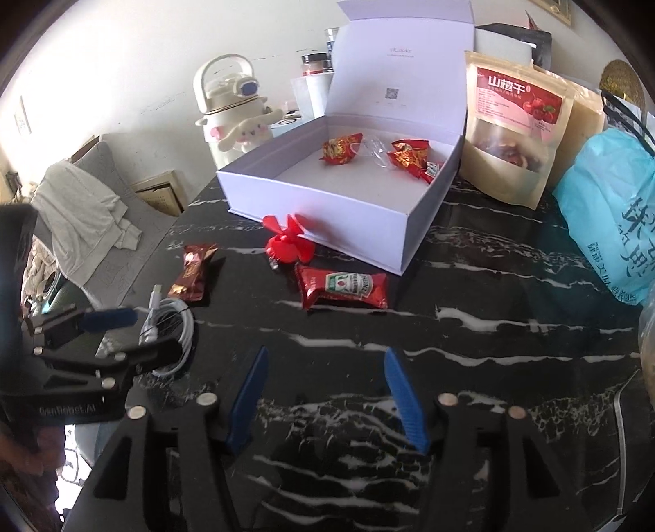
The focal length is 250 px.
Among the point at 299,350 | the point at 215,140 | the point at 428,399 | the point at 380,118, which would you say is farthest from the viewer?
the point at 380,118

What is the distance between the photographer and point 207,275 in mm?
226

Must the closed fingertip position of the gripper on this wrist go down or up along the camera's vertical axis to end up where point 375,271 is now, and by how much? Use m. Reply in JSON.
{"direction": "up", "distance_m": 0.046}

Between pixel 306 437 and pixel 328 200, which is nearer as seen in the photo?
pixel 306 437

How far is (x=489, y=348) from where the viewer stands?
5.71 inches

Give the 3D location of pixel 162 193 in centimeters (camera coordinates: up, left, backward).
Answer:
(34.3, 62.5, -77.4)

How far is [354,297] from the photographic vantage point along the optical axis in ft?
0.588

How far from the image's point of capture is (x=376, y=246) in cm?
18.9

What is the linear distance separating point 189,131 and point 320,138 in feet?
1.775

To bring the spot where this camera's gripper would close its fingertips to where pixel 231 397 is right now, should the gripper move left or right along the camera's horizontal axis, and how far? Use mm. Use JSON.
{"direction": "left", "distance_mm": 33}

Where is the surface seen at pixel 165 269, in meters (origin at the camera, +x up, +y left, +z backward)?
(0.016, 0.180, -0.242)

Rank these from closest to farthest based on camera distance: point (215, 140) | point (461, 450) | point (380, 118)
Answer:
point (461, 450) → point (215, 140) → point (380, 118)

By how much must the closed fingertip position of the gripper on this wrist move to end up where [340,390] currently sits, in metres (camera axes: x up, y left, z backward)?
(-0.030, -0.008, -0.017)

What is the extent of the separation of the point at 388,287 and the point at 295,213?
10.4 centimetres

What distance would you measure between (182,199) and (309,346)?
921 mm

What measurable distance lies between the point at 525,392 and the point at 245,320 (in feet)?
0.706

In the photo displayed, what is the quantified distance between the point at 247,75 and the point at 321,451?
15.84 inches

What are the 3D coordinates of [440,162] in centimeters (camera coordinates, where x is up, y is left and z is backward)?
(15.9, -15.1, -27.9)

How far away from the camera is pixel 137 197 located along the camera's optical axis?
2.253 ft

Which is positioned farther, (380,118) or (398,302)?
(380,118)

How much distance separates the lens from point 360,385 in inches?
5.77

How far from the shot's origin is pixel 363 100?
0.301 metres

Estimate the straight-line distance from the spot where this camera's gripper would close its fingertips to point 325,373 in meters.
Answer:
0.033

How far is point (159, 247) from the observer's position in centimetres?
27.1

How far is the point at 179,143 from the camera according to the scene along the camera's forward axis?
0.634m

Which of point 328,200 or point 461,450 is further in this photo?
point 328,200

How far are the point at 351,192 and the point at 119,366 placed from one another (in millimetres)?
268
